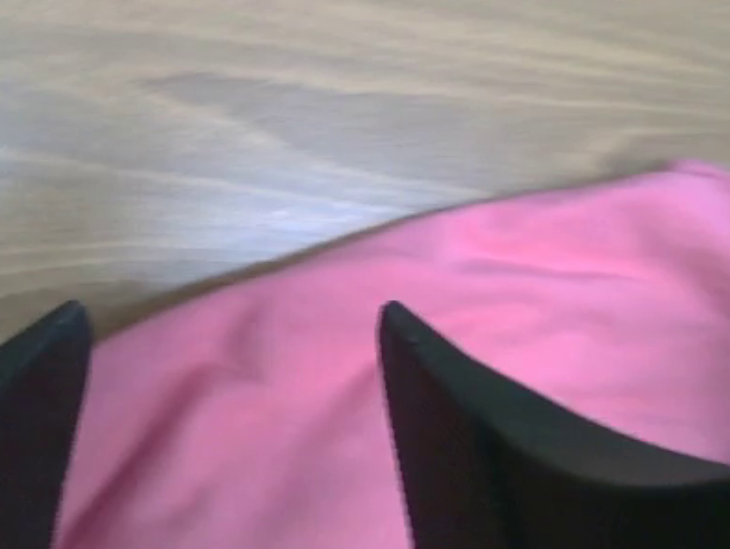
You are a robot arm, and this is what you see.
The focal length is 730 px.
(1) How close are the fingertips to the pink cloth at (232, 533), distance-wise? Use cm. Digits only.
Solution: 12.0
